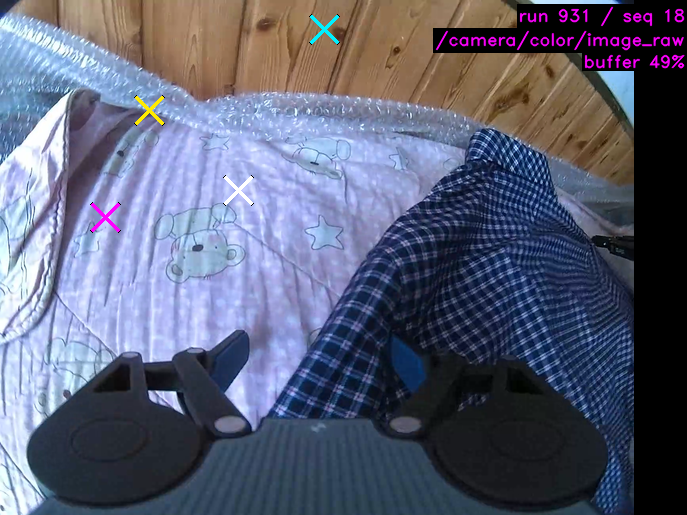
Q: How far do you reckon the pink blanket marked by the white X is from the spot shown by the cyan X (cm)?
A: 15.6
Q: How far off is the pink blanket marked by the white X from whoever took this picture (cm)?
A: 19.9
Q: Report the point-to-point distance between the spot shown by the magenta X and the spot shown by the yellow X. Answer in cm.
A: 9.4
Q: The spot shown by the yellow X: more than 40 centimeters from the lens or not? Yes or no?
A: No.
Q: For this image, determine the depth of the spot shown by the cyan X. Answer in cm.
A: 18.0
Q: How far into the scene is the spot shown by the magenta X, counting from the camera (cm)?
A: 16.1
